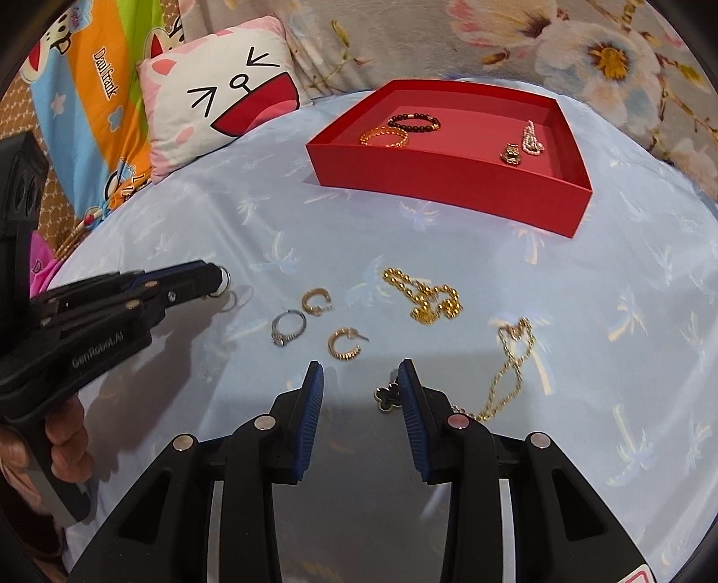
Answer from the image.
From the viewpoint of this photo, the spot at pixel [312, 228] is 215mm away.
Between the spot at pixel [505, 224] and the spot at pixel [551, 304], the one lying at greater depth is the spot at pixel [505, 224].
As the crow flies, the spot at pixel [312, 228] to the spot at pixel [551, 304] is 183mm.
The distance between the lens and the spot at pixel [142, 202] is 370mm.
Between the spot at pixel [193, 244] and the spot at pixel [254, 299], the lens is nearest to the spot at pixel [254, 299].
